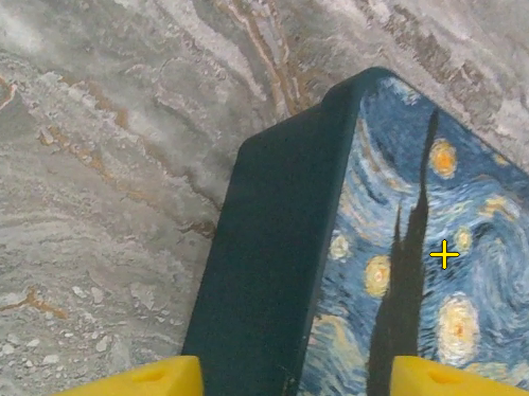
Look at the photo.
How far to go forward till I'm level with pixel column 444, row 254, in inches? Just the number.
1.8

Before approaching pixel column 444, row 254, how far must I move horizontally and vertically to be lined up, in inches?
1.9 right; 0.2 up

